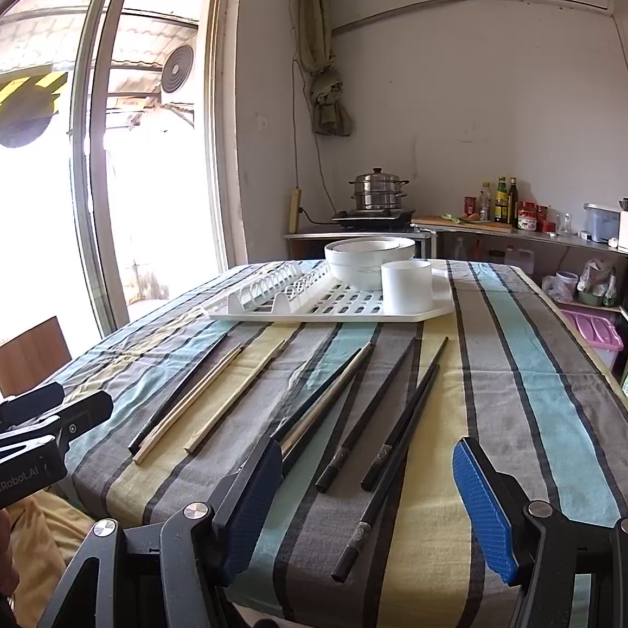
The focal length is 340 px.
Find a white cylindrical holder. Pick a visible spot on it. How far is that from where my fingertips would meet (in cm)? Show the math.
Where the fingertips would meet: pixel (367, 451), depth: about 12.9 cm
White cylindrical holder: pixel (408, 285), depth: about 40.5 cm
Forward = object depth - fingertip depth = 40.5 - 12.9 = 27.6 cm
Right of the fingertips: about 5.3 cm
Down from the fingertips: about -12.8 cm
Distance = sqrt(forward^2 + right^2 + down^2) = sqrt(27.6^2 + 5.3^2 + (-12.8)^2) = 30.9 cm
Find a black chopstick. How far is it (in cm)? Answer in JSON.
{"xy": [338, 459], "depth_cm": 21.5}
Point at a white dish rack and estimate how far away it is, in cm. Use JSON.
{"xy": [335, 300], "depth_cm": 51.0}
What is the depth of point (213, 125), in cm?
107.8
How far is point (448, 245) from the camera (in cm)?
157.9
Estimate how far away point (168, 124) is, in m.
1.994
